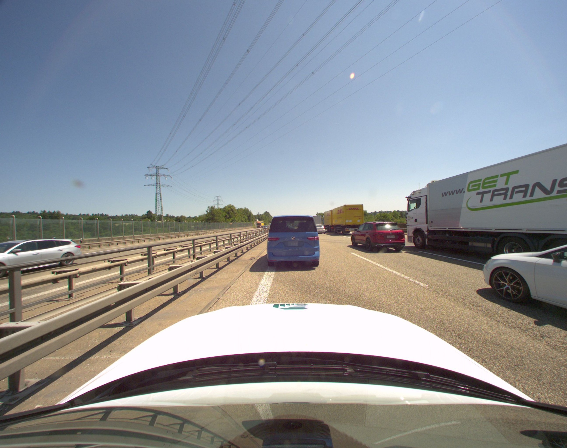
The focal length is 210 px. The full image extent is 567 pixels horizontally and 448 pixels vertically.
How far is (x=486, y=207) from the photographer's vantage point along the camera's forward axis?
8284 millimetres

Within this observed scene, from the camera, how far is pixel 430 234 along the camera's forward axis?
452 inches

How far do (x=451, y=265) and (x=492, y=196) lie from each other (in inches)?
129

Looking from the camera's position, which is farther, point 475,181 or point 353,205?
point 353,205

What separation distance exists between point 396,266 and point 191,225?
174ft

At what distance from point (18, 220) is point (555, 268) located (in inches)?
1263

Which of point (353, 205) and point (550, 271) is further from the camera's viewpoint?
point (353, 205)

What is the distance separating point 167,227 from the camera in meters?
42.3

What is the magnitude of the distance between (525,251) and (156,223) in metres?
44.8

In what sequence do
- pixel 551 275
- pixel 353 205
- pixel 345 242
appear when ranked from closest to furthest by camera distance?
1. pixel 551 275
2. pixel 345 242
3. pixel 353 205

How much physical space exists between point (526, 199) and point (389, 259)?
4585 millimetres

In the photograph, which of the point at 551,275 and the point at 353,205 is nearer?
the point at 551,275

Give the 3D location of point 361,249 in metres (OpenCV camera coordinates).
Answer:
(4.40, 1.55, 12.64)

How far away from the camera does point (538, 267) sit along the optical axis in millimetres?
3582

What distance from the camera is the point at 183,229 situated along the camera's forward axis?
48.6 meters

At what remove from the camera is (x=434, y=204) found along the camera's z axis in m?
11.1

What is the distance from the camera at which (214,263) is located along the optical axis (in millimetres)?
5937

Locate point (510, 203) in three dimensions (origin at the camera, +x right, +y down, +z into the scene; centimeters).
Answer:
(777, -65, 740)

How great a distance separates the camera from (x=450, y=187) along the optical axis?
10.0m

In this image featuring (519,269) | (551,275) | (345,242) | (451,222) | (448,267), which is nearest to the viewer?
(551,275)

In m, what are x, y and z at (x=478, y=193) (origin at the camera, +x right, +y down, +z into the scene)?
(7.78, -1.19, 8.65)

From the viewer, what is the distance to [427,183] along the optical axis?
1148 centimetres

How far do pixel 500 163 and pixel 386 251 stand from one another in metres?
5.60
